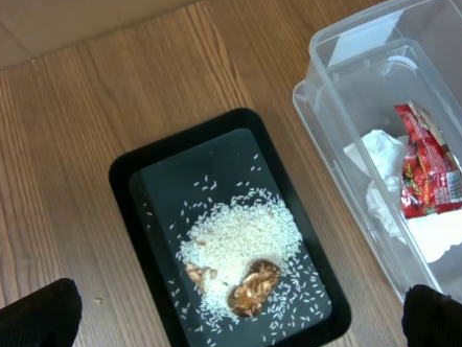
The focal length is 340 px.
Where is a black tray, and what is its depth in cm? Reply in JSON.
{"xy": [223, 149], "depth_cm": 42.3}
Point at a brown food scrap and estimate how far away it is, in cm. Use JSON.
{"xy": [248, 297], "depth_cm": 38.0}
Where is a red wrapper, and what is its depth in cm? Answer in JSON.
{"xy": [434, 189], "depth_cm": 35.9}
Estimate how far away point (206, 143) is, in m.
0.424
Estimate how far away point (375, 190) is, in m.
0.393
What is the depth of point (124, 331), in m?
0.380
